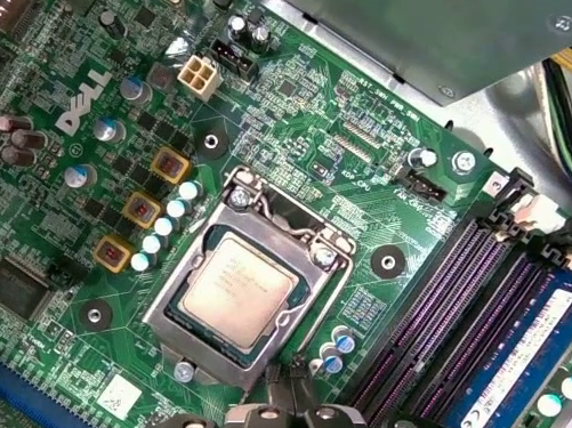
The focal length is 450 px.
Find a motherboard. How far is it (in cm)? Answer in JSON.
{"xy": [195, 203], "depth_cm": 15.9}
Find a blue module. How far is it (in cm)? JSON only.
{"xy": [502, 392], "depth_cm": 13.6}
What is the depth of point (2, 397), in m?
0.152
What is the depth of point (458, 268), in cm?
15.3
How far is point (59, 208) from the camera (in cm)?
16.2
